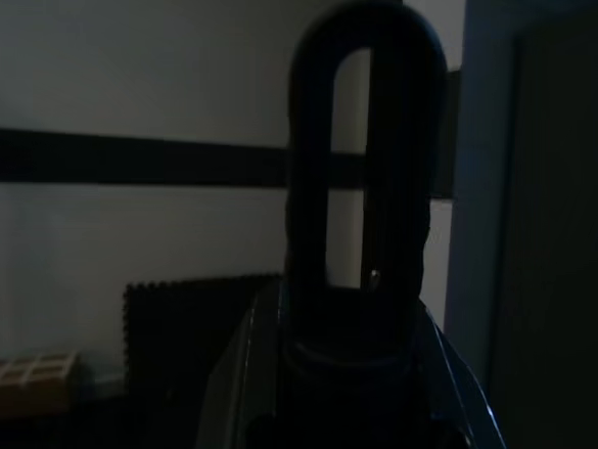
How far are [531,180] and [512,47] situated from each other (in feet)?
0.81

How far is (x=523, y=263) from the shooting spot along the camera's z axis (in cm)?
73.8

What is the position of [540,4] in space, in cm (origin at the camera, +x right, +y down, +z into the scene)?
(45.1, -41.2, 77.6)

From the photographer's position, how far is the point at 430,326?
77mm

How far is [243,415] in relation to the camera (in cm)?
6.1

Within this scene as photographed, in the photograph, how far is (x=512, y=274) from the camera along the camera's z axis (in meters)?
0.76

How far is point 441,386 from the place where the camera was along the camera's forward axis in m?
0.07

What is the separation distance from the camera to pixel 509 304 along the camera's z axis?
75.8 centimetres

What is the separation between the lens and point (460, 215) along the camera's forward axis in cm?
72.8

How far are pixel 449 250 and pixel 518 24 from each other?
17.06 inches

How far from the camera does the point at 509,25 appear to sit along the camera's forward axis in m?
0.75

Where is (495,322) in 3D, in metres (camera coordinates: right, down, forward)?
(0.370, 0.186, 0.779)

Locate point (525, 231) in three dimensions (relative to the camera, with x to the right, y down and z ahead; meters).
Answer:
(0.403, 0.013, 0.735)

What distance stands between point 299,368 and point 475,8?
0.81 meters

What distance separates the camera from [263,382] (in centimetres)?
6.5
